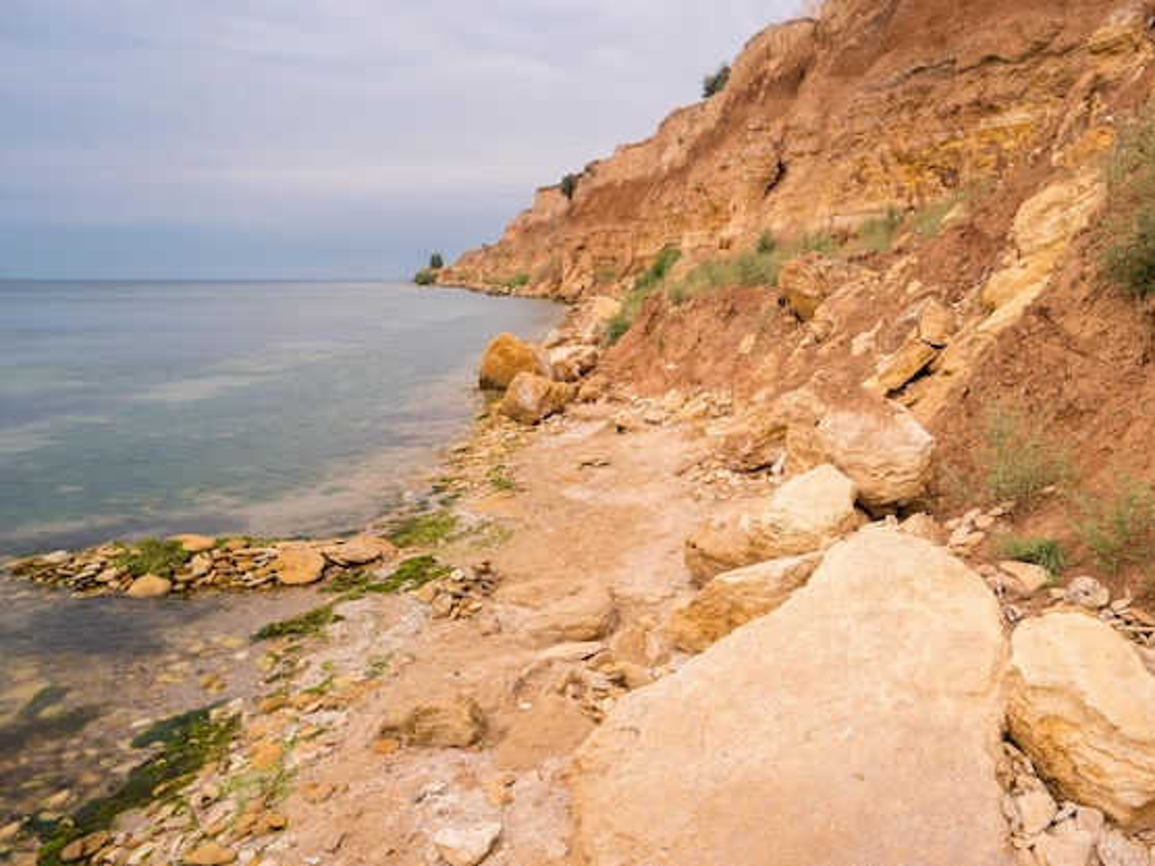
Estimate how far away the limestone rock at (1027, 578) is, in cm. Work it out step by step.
Edges: (998, 569), (1050, 578)
Real size ≈ 31.6 cm
Size in pixels = √((1050 - 998)² + (578 - 569)²) = 53 px
Focal length ≈ 680 px
Depth = focal length × real size / size in pixels = 680 × 31.6 / 53 = 405.4 cm
